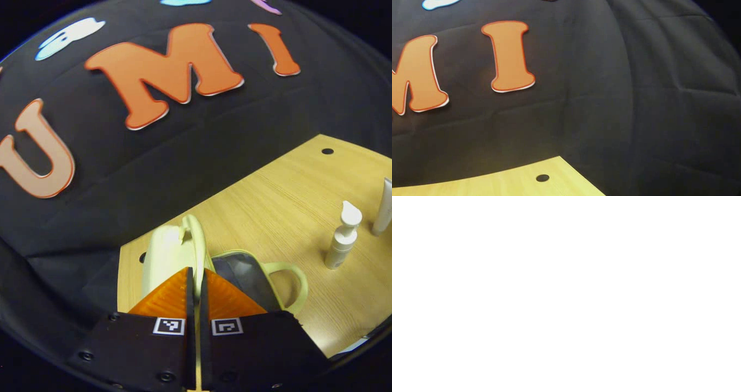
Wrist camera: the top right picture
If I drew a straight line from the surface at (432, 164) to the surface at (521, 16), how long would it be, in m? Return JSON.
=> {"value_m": 0.768}
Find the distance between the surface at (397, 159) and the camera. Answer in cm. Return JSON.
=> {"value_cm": 31.4}
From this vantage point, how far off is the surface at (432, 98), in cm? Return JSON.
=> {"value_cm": 39.7}
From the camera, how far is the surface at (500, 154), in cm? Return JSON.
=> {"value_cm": 57.2}
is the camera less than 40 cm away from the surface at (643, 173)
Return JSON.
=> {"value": false}
